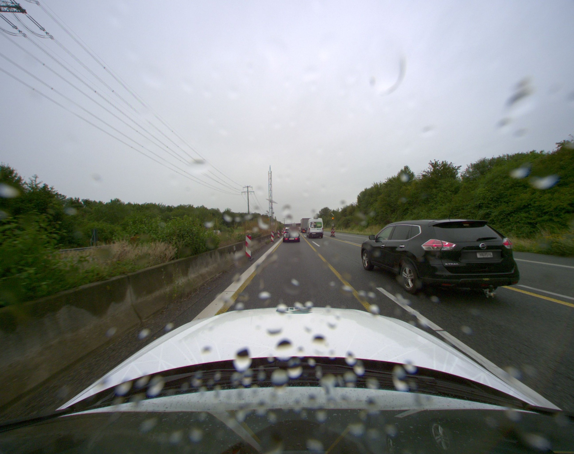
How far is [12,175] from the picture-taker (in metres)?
23.6

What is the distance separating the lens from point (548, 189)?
1466 cm

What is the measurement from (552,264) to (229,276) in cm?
1152

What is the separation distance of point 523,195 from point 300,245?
1654cm

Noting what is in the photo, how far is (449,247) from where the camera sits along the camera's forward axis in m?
3.88

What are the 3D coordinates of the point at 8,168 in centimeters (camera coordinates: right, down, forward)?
(-3062, -613, 2323)

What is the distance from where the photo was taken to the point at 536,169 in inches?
623

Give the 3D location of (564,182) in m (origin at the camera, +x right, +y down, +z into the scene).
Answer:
(18.06, -2.82, 14.17)

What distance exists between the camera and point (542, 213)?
14645 mm

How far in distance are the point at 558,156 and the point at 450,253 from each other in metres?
21.4

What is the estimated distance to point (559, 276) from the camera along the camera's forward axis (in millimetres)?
6021

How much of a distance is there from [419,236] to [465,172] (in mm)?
30117

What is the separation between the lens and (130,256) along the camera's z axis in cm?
400

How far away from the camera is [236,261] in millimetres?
9182

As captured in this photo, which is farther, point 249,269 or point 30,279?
point 249,269

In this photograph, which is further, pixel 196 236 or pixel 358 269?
pixel 358 269

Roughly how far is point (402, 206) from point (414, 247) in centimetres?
3463

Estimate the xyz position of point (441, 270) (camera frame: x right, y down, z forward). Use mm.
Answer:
(2720, 801, 3879)

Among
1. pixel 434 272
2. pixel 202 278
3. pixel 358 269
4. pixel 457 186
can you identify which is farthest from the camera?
pixel 457 186

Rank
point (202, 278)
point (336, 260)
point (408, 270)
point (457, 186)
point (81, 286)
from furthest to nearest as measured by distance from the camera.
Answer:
1. point (457, 186)
2. point (336, 260)
3. point (202, 278)
4. point (408, 270)
5. point (81, 286)

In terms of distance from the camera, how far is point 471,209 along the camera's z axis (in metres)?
20.6

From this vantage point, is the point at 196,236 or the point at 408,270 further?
the point at 196,236

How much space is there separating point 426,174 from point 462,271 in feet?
106
